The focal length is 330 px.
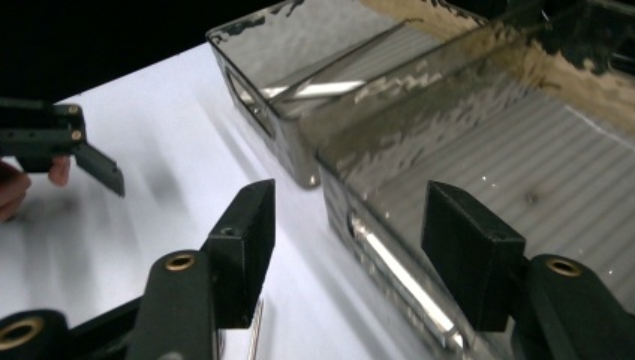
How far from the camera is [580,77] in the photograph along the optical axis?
0.915ft

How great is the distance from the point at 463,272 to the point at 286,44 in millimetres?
311

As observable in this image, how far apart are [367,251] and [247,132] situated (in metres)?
0.182

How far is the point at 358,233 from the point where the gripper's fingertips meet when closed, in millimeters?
76

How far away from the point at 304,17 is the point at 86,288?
0.302 metres

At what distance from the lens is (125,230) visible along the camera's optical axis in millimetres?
260

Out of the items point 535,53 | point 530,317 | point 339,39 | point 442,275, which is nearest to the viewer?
point 530,317

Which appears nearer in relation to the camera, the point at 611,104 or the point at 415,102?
the point at 415,102

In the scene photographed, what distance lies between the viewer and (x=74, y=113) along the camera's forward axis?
229 millimetres

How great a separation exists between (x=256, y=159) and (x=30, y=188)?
0.713ft

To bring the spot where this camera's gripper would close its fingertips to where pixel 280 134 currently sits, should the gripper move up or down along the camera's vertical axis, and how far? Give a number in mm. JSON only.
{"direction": "up", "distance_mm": 38}

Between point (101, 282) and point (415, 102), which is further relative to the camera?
point (101, 282)

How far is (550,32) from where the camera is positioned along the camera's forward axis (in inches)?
9.98

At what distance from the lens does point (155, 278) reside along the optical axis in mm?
62

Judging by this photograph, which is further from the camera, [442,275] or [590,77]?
[590,77]

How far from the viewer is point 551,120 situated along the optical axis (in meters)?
0.275

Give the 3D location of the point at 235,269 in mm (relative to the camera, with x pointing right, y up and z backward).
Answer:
(-18, -19, -71)

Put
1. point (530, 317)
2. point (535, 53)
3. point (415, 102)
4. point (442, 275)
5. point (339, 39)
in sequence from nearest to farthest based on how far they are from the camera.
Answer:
point (530, 317) → point (442, 275) → point (415, 102) → point (535, 53) → point (339, 39)

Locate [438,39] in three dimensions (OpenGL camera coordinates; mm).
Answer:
(137, 159, -369)

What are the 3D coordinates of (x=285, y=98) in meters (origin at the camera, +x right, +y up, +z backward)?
(-0.032, 0.082, -0.329)

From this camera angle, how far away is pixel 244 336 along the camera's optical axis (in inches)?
7.79

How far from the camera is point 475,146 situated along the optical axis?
26.8 centimetres

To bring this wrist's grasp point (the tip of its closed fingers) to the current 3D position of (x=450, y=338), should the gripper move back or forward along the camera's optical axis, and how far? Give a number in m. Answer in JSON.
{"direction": "forward", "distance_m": 0.031}

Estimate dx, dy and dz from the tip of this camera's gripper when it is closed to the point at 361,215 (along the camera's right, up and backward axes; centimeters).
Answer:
(1.4, -1.1, -5.2)

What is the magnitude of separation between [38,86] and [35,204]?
0.241 m

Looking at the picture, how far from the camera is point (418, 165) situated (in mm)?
263

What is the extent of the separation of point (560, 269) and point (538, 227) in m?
0.182
